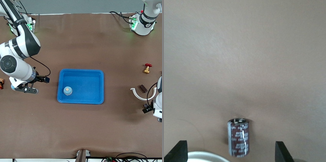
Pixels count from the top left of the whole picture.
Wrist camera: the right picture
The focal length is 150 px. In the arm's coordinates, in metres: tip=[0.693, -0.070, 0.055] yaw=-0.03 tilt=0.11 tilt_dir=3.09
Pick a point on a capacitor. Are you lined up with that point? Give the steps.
Capacitor: pixel (238, 138)
Going straight down, the gripper lands at: (235, 137)
Gap right in the image: about 0.003 m
Gap up in the image: about -0.002 m
Image right, in the arm's axes = (cos(yaw), sin(yaw)) = (cos(-0.03), sin(-0.03)) = (1.000, -0.030)
Image up, in the arm's axes = (-sin(yaw), cos(yaw)) = (0.030, 1.000)
Move = gap right * image right + gap up * image up = 0.003 * (1.000, -0.030) + (-0.002) * (0.030, 1.000) = (0.003, -0.002) m
New position = tip + move = (0.693, -0.070) + (0.003, -0.002) = (0.696, -0.072) m
Distance to move = sqrt(0.003^2 + (-0.002)^2) = 0.004 m
Lined up (within 0.02 m)? 0.004 < 0.02, so yes
